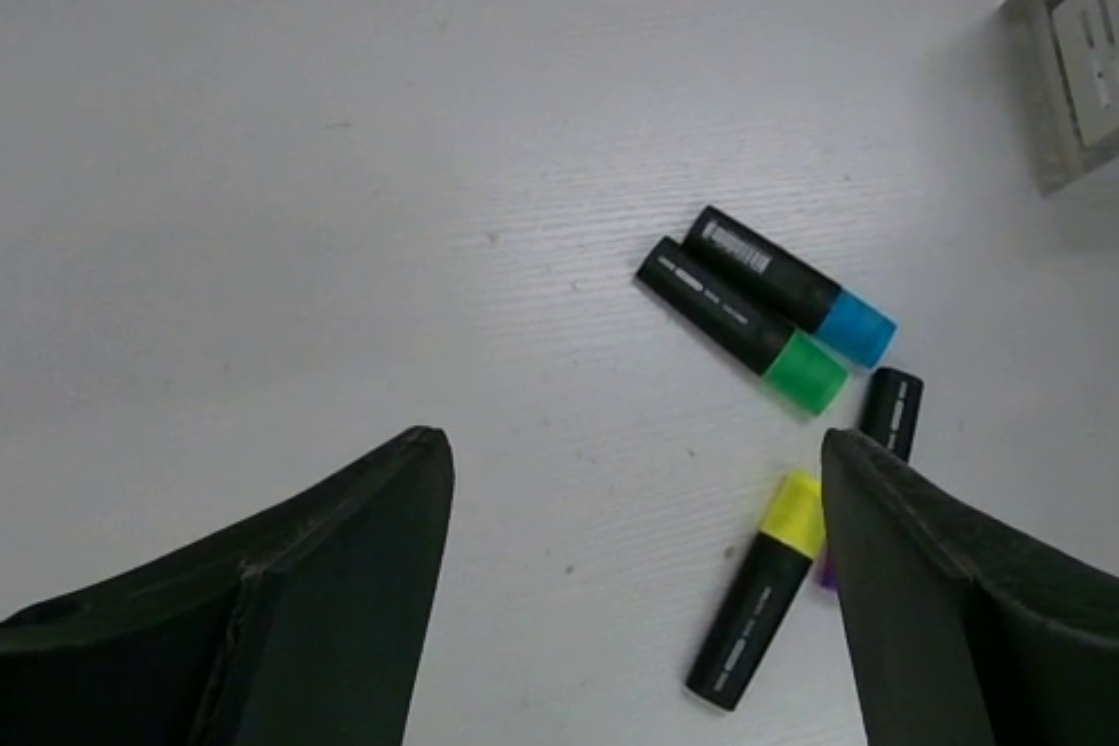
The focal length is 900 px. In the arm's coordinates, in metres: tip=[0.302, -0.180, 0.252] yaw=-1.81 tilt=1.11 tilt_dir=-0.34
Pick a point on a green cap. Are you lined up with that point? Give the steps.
Green cap: at (806, 376)
Where the gripper would land if it went straight down: (538, 506)
Gap right in the picture ≈ 0.116 m
Gap up in the picture ≈ 0.057 m
Picture right, in the arm's axes = (cos(yaw), sin(yaw)) = (cos(-1.81), sin(-1.81)) = (-0.237, -0.972)
Picture up, in the arm's axes = (-sin(yaw), cos(yaw)) = (0.972, -0.237)
Move = gap right × picture right + gap up × picture up = 0.116 × (-0.237, -0.972) + 0.057 × (0.972, -0.237) = (0.028, -0.126) m
Goal = tip + move = (0.302, -0.180) + (0.028, -0.126) = (0.330, -0.306) m
Distance to move = √(0.028² + (-0.126)²) = 0.129 m
Lined up (within 0.02 m)? 0.129 ≥ 0.02, so no
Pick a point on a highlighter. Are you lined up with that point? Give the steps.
Highlighter: at (776, 566)
Where the gripper would land if it went straight down: (538, 506)
Gap right in the picture ≈ 0.101 m
Gap up in the picture ≈ -0.025 m
Picture right, in the arm's axes = (cos(yaw), sin(yaw)) = (cos(-1.81), sin(-1.81)) = (-0.237, -0.972)
Picture up, in the arm's axes = (-sin(yaw), cos(yaw)) = (0.972, -0.237)
Move = gap right × picture right + gap up × picture up = 0.101 × (-0.237, -0.972) + (-0.025) × (0.972, -0.237) = (-0.048, -0.092) m
Goal = tip + move = (0.302, -0.180) + (-0.048, -0.092) = (0.254, -0.272) m
Distance to move = √((-0.048)² + (-0.092)²) = 0.104 m
Lined up (within 0.02 m)? 0.104 ≥ 0.02, so no
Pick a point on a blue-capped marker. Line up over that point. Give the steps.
Blue-capped marker: at (740, 255)
Where the gripper would land if it went straight down: (538, 506)
Gap right in the picture ≈ 0.086 m
Gap up in the picture ≈ 0.112 m
Picture right, in the arm's axes = (cos(yaw), sin(yaw)) = (cos(-1.81), sin(-1.81)) = (-0.237, -0.972)
Picture up, in the arm's axes = (-sin(yaw), cos(yaw)) = (0.972, -0.237)
Move = gap right × picture right + gap up × picture up = 0.086 × (-0.237, -0.972) + 0.112 × (0.972, -0.237) = (0.088, -0.110) m
Goal = tip + move = (0.302, -0.180) + (0.088, -0.110) = (0.390, -0.290) m
Distance to move = √(0.088² + (-0.110)²) = 0.141 m
Lined up already (within 0.02 m)? 0.141 ≥ 0.02, so no
